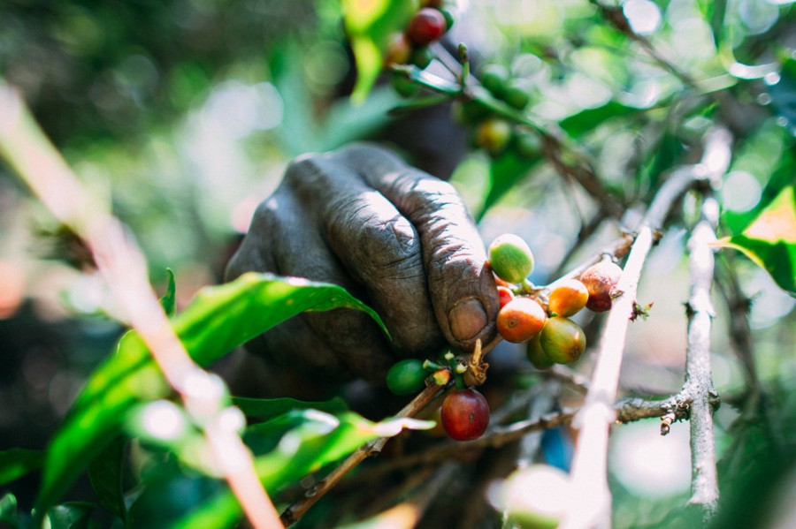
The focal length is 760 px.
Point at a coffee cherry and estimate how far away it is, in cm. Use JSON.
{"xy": [464, 414], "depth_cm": 21.3}
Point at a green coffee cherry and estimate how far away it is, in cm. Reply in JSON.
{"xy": [510, 258], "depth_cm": 22.2}
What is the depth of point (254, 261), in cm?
29.5
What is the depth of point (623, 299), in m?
0.200
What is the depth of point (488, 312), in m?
0.226
